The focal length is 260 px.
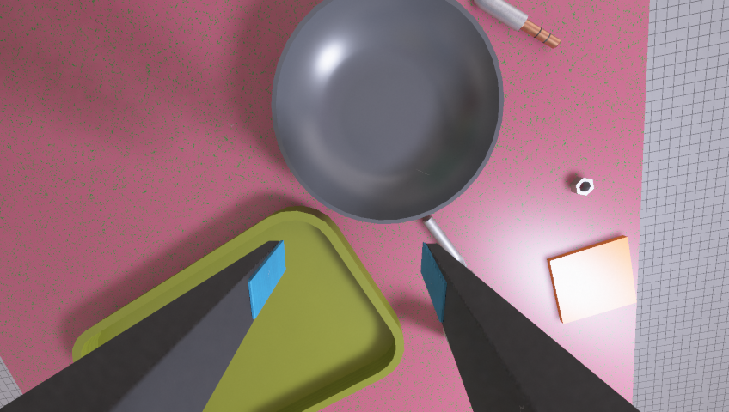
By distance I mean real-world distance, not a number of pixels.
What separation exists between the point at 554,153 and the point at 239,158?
249 millimetres

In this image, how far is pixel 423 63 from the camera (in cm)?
18.8

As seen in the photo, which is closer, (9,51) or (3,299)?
(9,51)

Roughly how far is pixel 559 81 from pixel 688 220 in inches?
64.87

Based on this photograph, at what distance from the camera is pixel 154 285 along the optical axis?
0.768 ft

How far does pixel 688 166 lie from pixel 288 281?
1727 mm

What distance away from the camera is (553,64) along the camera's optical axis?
0.20 metres

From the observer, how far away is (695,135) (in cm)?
110.5

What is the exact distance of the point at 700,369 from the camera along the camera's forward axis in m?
1.37

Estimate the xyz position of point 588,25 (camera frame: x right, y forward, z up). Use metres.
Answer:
(0.160, 0.189, 0.129)

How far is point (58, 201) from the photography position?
21.7 centimetres

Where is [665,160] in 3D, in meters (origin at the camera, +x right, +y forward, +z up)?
(1.284, 1.129, 0.192)

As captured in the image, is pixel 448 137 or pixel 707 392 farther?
pixel 707 392

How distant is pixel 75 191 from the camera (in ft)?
0.71

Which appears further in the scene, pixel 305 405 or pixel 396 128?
pixel 305 405

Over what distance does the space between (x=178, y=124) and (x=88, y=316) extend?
19.9 cm

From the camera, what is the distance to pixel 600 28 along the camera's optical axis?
19.0 cm

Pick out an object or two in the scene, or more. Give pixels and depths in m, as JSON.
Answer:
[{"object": "tile", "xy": [592, 279], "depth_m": 0.229}, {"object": "nut", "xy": [585, 187], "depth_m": 0.212}, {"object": "bowl", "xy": [387, 106], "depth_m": 0.197}, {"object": "tray", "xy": [297, 325], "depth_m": 0.240}, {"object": "plug", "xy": [517, 20], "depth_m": 0.180}]
